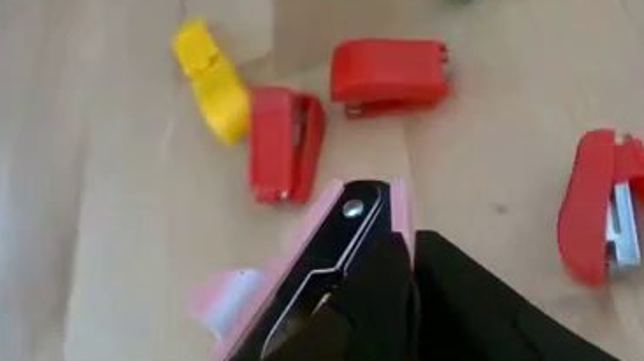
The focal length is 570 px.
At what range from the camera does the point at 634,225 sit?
0.457 ft

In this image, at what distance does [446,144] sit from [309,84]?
6.1 cm

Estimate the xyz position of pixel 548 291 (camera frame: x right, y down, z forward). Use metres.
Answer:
(0.063, 0.031, 0.155)

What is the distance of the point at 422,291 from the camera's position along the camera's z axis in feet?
0.28

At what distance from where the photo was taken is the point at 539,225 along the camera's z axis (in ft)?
0.53

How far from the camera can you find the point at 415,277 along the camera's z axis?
0.09 metres

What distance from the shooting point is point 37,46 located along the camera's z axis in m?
0.30

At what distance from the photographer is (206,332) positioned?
197 millimetres

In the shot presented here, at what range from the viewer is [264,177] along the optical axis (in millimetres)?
190

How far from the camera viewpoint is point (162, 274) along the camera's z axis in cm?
21.4

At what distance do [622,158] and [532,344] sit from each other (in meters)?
0.10

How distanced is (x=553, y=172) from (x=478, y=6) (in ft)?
0.23

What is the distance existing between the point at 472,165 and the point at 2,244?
20.6 cm

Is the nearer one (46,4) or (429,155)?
(429,155)

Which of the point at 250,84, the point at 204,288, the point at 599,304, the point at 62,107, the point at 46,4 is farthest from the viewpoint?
the point at 46,4

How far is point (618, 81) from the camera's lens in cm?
16.6

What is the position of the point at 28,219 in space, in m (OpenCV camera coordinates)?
(-0.128, 0.017, 0.256)

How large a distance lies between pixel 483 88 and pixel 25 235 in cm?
20.1

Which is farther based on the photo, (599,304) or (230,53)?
(230,53)

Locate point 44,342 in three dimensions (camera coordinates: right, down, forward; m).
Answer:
(-0.106, 0.062, 0.226)

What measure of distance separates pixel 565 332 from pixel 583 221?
0.277ft

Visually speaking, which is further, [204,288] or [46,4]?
[46,4]

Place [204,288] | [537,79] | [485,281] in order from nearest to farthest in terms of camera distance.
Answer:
[485,281] → [537,79] → [204,288]
